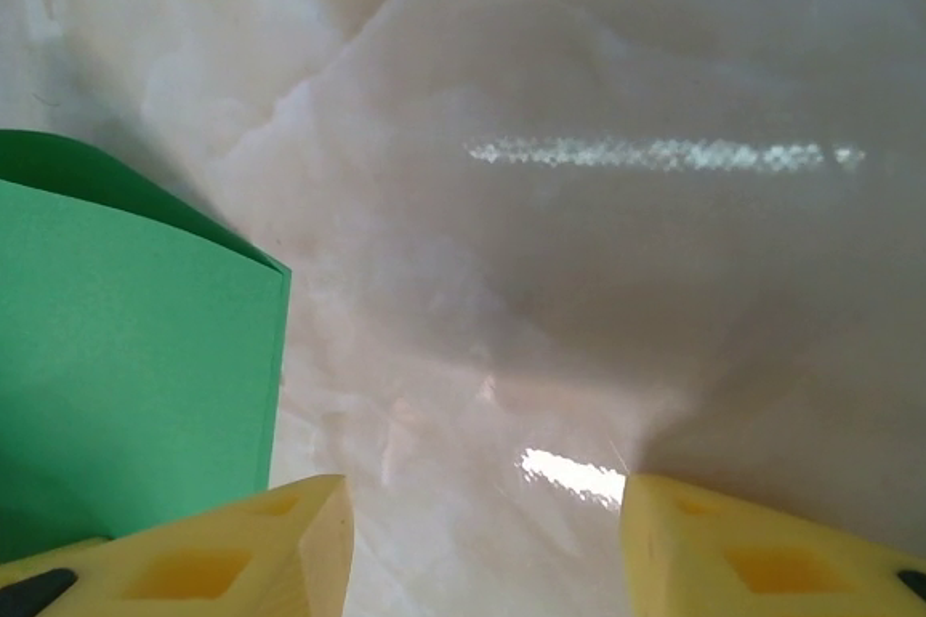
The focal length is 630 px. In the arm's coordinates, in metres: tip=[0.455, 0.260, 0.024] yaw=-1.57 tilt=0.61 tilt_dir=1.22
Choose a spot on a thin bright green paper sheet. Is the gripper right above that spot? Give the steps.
Thin bright green paper sheet: at (128, 316)
Spot straight below the gripper: (527, 467)
Gap right in the picture ~ -0.092 m
Gap up in the picture ~ 0.013 m
Picture right, in the arm's axes = (cos(yaw), sin(yaw)) = (cos(-1.57), sin(-1.57)) = (0.001, -1.000)
Picture up, in the arm's axes = (-sin(yaw), cos(yaw)) = (1.000, 0.001)
Move = gap right * picture right + gap up * picture up = -0.092 * (0.001, -1.000) + 0.013 * (1.000, 0.001) = (0.013, 0.092) m
Goal = tip + move = (0.455, 0.260) + (0.013, 0.092) = (0.468, 0.352) m
Length of the move = sqrt(0.013**2 + 0.092**2) = 0.093 m
Lined up (within 0.02 m)? 0.093 >= 0.02, so no
